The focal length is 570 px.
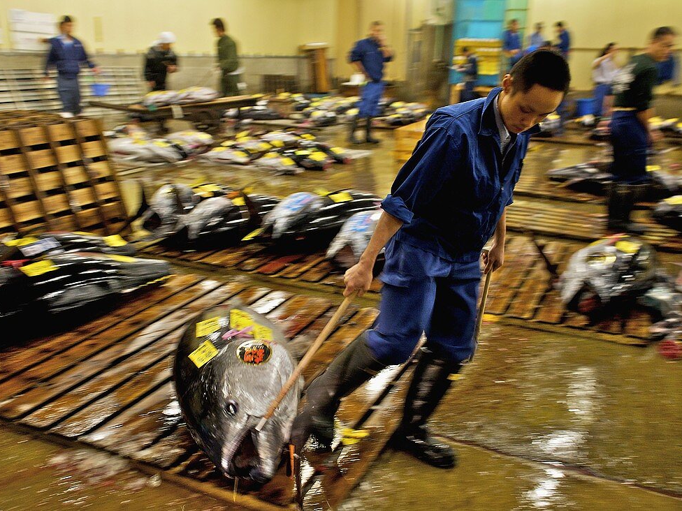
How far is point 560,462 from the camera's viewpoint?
7.53ft

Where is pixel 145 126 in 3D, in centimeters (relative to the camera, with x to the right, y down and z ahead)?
(-375, -248, 1092)

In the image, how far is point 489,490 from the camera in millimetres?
2133

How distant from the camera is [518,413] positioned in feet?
8.59

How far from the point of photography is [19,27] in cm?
1049

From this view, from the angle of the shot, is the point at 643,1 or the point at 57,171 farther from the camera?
the point at 643,1

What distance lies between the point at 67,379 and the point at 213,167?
5651 mm

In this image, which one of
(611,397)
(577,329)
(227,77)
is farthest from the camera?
(227,77)

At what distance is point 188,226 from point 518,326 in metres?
2.60

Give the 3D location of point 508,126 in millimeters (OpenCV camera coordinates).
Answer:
(528, -409, 1802)

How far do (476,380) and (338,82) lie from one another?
1753 centimetres

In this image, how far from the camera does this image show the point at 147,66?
1077 cm

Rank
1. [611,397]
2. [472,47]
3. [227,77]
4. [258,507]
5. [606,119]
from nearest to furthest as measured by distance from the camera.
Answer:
[258,507], [611,397], [606,119], [227,77], [472,47]

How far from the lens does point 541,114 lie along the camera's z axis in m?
1.73

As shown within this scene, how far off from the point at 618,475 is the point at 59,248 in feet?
10.7

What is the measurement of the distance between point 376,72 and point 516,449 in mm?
8157

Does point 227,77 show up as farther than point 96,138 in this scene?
Yes

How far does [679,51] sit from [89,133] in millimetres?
14566

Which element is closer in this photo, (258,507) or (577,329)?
(258,507)

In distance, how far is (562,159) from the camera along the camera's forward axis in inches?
344

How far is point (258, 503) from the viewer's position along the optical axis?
78.9 inches

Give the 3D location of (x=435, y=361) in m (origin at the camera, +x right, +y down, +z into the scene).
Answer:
(0.35, 0.40, 2.14)

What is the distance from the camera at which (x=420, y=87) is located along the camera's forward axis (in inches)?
614
